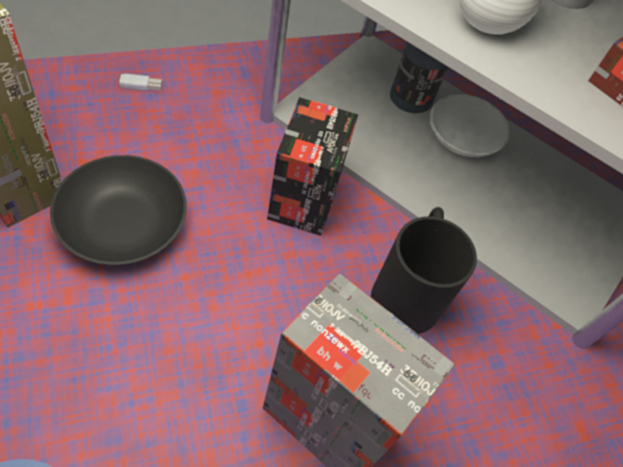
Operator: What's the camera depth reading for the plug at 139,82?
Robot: 730 mm
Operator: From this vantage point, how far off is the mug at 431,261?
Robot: 624 mm
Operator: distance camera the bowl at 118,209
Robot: 642 mm
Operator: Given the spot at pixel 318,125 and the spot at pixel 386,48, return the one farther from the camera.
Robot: the spot at pixel 386,48
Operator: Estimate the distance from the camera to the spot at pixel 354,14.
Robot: 1828 mm
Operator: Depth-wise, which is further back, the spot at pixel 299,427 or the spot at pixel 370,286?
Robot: the spot at pixel 370,286
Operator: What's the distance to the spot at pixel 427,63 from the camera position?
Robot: 700 mm
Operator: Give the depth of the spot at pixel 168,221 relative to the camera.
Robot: 635 mm
